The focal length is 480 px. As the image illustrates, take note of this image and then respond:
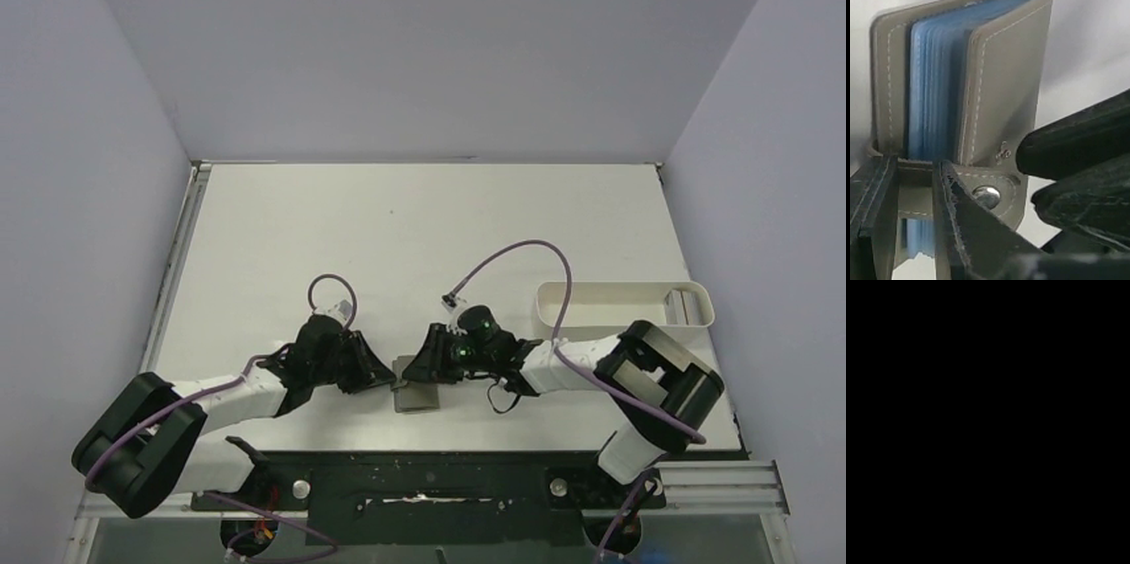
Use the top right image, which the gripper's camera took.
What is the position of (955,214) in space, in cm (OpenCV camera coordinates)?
(-0.7, 1.5, 9.7)

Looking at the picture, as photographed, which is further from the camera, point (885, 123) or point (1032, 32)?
point (1032, 32)

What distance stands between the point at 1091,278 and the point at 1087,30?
233 millimetres

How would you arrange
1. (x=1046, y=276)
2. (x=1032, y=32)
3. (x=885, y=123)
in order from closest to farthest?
(x=1046, y=276) < (x=885, y=123) < (x=1032, y=32)

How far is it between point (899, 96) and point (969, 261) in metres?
0.087

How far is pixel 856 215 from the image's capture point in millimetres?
94

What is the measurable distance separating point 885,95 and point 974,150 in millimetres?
33

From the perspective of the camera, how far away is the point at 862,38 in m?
0.135

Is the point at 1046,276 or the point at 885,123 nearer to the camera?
the point at 1046,276

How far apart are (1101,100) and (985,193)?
171mm

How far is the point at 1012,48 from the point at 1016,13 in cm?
1.1

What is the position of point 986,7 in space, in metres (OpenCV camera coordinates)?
(-0.001, -0.044, 0.159)

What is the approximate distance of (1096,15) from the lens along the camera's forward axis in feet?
0.835

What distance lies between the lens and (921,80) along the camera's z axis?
0.479 feet

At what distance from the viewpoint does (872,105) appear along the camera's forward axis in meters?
0.150

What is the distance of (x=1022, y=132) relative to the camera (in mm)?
193

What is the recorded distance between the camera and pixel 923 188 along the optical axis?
0.502 ft

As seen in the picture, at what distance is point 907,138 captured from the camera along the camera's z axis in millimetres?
160

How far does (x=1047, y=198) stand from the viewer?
0.141 m

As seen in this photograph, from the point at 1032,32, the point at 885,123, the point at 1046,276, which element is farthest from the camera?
the point at 1032,32

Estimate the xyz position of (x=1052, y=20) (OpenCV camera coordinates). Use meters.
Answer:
(0.027, -0.054, 0.220)

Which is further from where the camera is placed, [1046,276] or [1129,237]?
[1129,237]
